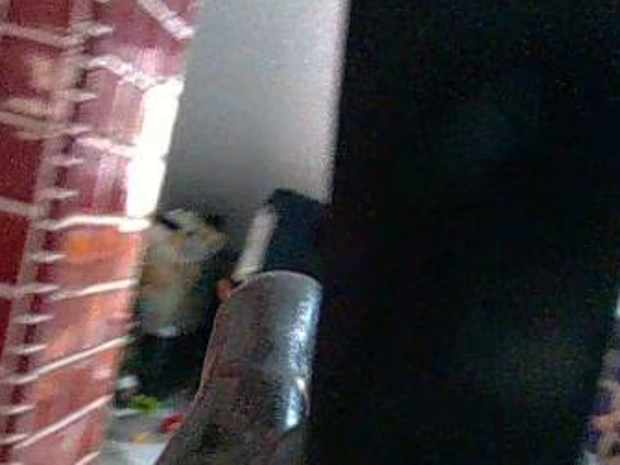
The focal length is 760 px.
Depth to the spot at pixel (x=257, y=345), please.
around 8.7 centimeters
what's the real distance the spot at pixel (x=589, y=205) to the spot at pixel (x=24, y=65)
around 43.6 centimeters
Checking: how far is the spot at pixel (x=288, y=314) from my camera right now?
around 9.2 centimeters
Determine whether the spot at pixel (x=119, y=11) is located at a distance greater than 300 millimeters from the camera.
yes
